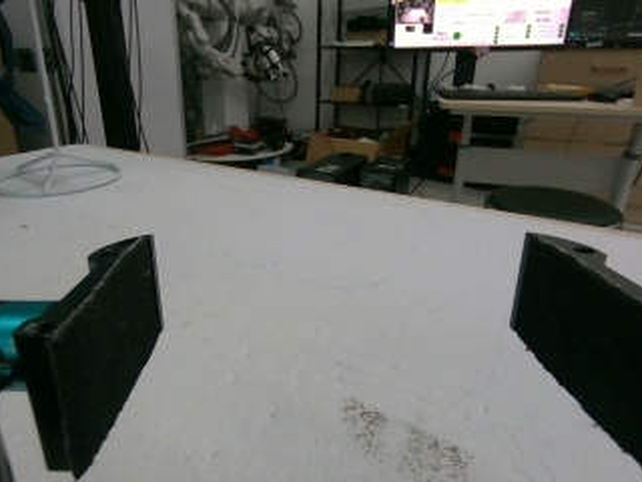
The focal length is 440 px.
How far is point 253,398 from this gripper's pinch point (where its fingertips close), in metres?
0.099

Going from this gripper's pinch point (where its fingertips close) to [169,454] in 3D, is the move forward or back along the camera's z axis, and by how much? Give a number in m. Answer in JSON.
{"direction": "forward", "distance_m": 0.044}

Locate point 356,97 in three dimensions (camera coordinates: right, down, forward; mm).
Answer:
(236, -990, 3028)

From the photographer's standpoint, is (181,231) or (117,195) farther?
(117,195)

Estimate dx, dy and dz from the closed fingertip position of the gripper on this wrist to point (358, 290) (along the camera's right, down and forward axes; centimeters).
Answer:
(2.2, 2.4, 16.1)

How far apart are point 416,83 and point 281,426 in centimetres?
308.5

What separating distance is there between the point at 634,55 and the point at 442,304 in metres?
2.336

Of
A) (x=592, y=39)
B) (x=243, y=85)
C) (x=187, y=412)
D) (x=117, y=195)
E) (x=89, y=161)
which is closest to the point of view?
(x=187, y=412)

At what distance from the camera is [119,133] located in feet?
3.405

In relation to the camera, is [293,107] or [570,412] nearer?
[570,412]

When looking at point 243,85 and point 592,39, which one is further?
point 243,85

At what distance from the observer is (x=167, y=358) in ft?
0.675

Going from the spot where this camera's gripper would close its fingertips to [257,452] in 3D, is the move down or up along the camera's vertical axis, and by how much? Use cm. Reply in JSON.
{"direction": "down", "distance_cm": 7.2}

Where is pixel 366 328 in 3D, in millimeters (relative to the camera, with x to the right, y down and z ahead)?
(24, 47, 236)

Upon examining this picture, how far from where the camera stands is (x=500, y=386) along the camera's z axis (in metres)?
0.198

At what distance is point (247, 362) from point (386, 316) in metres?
0.084

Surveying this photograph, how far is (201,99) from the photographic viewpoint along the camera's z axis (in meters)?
2.870

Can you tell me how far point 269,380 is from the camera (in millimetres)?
196

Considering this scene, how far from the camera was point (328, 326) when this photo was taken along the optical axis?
23.6 centimetres

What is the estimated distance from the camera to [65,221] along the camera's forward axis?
36.7 cm

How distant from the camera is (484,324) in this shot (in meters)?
0.243

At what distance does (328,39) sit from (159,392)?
3.316 metres

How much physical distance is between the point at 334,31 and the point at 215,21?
33.65 inches

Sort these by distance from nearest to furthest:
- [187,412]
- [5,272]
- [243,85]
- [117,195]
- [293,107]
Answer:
[187,412] → [5,272] → [117,195] → [243,85] → [293,107]

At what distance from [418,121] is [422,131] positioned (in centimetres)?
8.7

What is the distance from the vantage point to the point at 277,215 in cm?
39.1

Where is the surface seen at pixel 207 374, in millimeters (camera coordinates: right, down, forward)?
(-52, 61, 197)
